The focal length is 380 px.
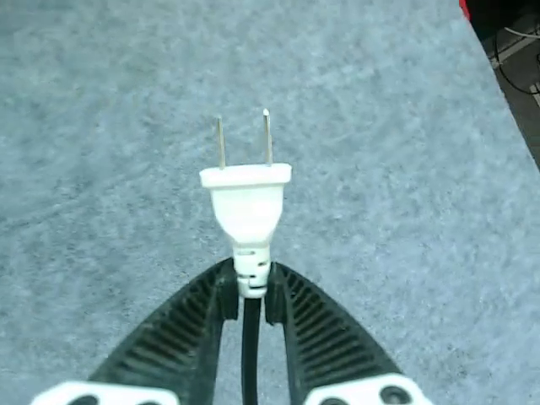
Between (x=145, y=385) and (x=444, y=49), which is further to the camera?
(x=444, y=49)

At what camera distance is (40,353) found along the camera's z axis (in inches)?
7.60

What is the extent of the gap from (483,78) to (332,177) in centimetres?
13.0

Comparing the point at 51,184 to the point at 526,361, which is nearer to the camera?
the point at 51,184

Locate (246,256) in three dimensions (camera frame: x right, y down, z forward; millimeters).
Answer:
(-10, 16, 112)

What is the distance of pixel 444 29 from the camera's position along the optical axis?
25.6cm

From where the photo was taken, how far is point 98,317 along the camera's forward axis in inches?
7.89

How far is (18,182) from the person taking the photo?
0.635 feet

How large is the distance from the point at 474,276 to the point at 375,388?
0.212 m

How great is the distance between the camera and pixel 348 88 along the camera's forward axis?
241 mm

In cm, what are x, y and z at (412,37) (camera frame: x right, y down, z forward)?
(8.7, -10.9, 25.1)

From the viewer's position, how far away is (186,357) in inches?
3.36

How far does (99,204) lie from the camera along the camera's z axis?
201 mm

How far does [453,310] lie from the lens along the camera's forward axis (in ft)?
0.830

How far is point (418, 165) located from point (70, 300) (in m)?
0.219

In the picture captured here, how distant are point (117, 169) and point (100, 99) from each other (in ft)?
0.126

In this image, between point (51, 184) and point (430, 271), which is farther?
point (430, 271)
